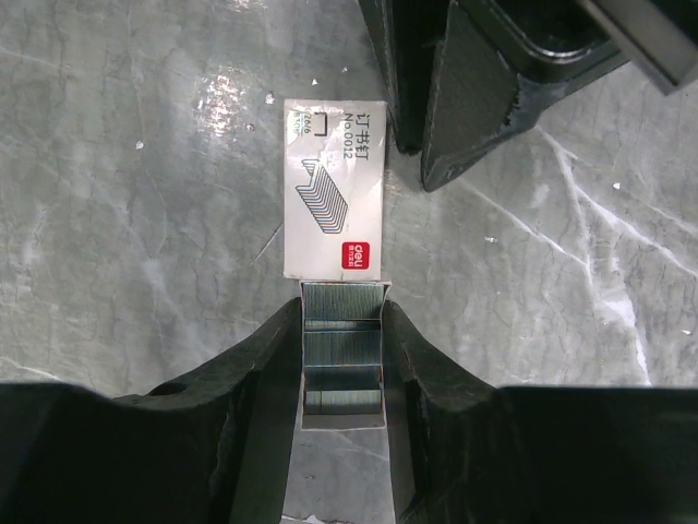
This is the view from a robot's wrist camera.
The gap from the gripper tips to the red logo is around 2cm.
